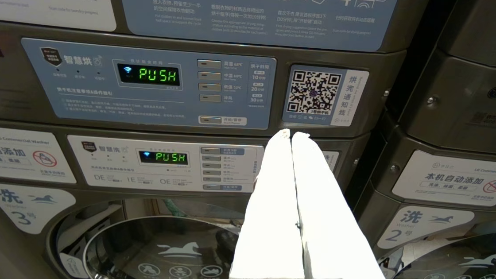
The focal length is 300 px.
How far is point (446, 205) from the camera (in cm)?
54.1
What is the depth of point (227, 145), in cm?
42.7
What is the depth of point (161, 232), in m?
0.611
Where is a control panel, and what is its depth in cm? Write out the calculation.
Position in the image: (149, 82)
Endpoints: (38, 77), (271, 96)
Size in pixels = sqrt((271 - 38)^2 + (96 - 77)^2) = 234 px
Physical size: about 28.0 cm
Depth = focal length * physical size / size in pixels = 300 * 28.0 / 234 = 35.9 cm
